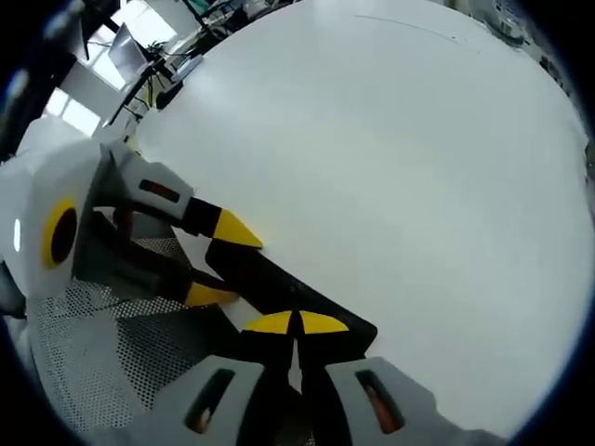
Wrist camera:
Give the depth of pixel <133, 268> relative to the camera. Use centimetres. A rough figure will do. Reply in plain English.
Pixel <133, 268> appears at a camera distance of 9cm.
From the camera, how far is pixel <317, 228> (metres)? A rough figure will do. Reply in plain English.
Seen from the camera, pixel <317, 228> lies at a depth of 0.15m.
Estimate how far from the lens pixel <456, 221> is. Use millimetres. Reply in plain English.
In camera coordinates, pixel <456, 221> has a depth of 113mm.
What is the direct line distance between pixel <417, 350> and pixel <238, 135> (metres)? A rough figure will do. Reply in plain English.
Measured point to point, pixel <417, 350> and pixel <238, 135> are 0.28m apart.
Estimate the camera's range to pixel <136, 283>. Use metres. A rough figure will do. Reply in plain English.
The camera is separated from pixel <136, 283> by 0.09m.
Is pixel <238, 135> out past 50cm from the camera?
no
